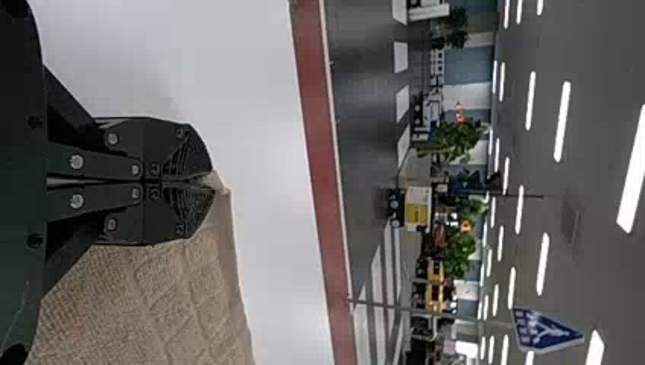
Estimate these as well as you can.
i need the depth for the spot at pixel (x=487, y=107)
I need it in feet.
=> 44.6 feet
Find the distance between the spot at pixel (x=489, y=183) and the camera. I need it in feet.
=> 19.9 feet
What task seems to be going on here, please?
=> Handling a tan cloth
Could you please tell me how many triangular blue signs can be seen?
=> There is one triangular blue sign.
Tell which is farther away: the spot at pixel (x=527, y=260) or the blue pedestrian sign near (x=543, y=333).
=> the spot at pixel (x=527, y=260)
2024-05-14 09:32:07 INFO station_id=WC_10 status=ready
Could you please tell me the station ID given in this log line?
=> The station ID is WC_10.
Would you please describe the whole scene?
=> The view is turned on its side and shows a black gripper holding a tan, textured cloth over a white surface with a reddish-brown edge. Beyond it is a large indoor space with a grey floor, white painted stripes, green plants and various pieces of equipment. Rows of bright strip lights run along the dark ceiling.
